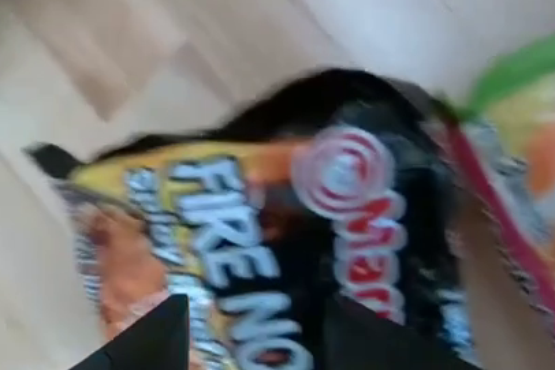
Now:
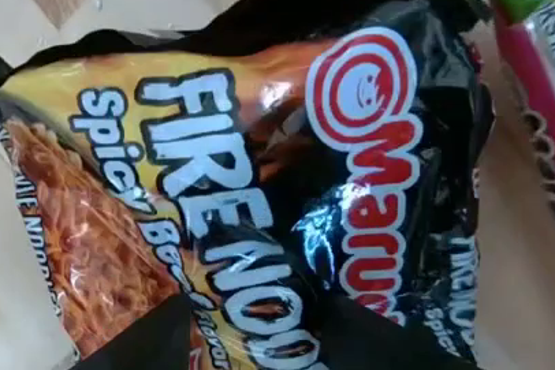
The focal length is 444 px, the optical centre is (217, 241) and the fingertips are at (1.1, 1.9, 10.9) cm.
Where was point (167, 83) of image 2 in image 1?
[192, 167]
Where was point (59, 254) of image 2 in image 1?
[110, 304]
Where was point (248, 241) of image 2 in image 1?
[259, 291]
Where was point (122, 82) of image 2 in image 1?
[158, 166]
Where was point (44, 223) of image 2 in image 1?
[101, 280]
